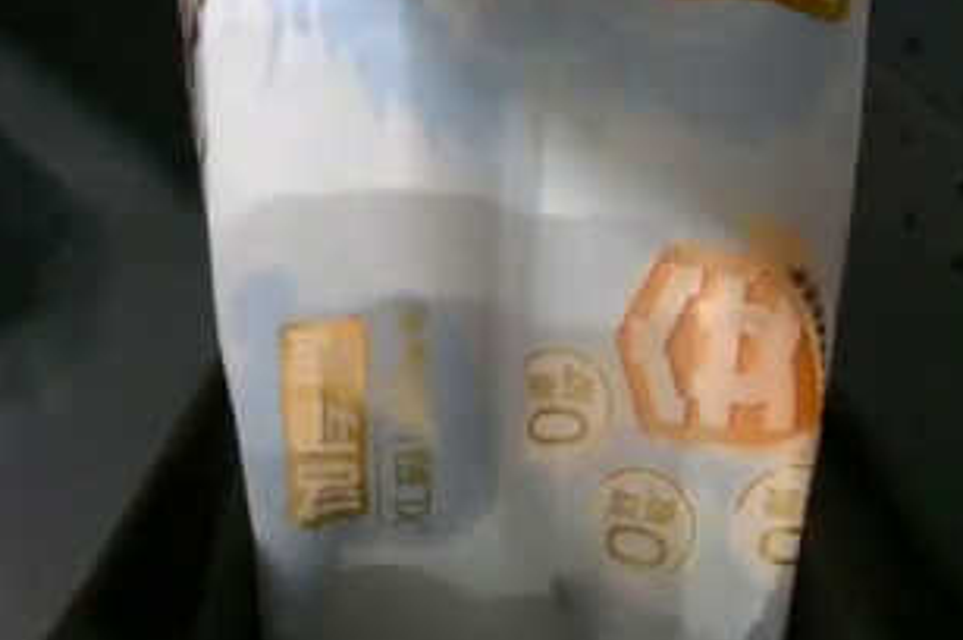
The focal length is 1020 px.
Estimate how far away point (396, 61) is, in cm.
8.2
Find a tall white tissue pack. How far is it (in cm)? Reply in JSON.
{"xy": [525, 1], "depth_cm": 8.1}
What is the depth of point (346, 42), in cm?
8.1
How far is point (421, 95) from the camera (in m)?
0.084
